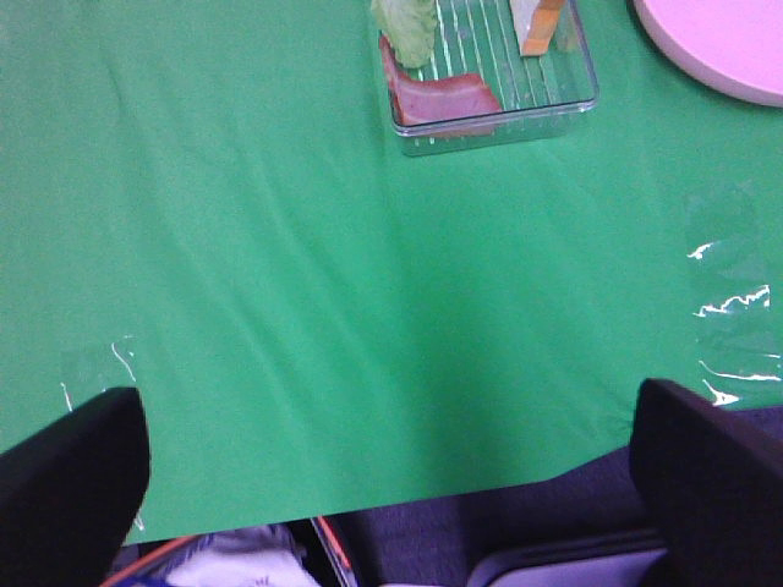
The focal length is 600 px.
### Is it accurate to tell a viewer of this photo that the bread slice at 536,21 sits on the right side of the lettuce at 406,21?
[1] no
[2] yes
[2]

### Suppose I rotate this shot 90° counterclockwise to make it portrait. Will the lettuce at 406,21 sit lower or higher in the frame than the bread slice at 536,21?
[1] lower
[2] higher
[1]

